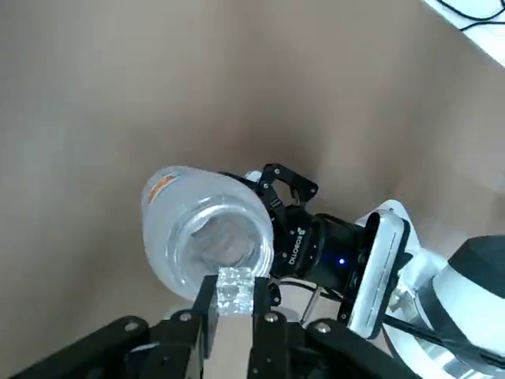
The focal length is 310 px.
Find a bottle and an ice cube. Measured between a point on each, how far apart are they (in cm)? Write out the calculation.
Bottle: pixel (207, 240), depth ≈ 18.5 cm
Ice cube: pixel (233, 285), depth ≈ 14.9 cm
Difference across the image ≈ 2.5 cm
Depth difference = 18.5 - 14.9 = 3.6 cm
Total distance = √(difference across the image² + depth difference²) = √(2.5² + 3.6²) = 4.4 cm
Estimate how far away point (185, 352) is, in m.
0.085
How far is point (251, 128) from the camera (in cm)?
42.0
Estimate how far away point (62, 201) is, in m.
0.351
